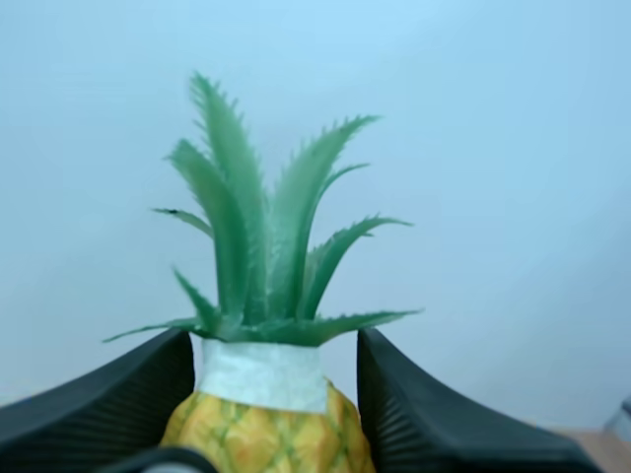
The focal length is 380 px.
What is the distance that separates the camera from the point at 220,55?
23.6 cm

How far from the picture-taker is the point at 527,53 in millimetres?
240

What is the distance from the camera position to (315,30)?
22.9 cm

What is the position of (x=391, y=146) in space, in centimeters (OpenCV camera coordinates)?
(5.3, -6.8, 27.4)

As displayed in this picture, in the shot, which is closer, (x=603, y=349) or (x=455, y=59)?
(x=455, y=59)

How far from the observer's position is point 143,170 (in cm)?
27.7

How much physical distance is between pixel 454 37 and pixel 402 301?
22.0cm

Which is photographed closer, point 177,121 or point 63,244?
point 177,121

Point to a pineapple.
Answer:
[267, 434]

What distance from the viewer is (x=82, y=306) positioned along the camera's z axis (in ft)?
1.136

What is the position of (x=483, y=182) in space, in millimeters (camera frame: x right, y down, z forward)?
(127, -44, 292)

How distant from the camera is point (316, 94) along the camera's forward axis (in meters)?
0.252

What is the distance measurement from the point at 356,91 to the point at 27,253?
29.4 cm

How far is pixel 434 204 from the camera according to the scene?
301 millimetres

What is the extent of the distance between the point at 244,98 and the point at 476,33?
152mm

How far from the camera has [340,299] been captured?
1.157 ft

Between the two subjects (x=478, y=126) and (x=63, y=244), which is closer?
(x=478, y=126)

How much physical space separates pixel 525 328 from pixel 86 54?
0.432 m
